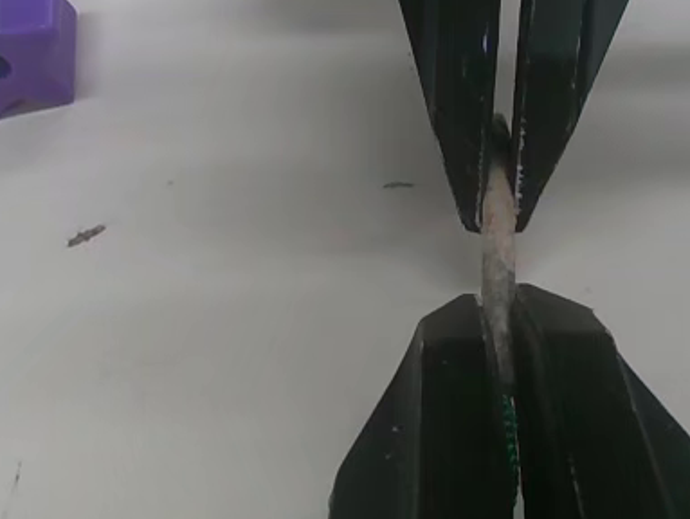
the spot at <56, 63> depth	16.3 cm
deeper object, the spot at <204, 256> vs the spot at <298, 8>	the spot at <298, 8>
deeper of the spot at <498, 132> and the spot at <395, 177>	the spot at <395, 177>
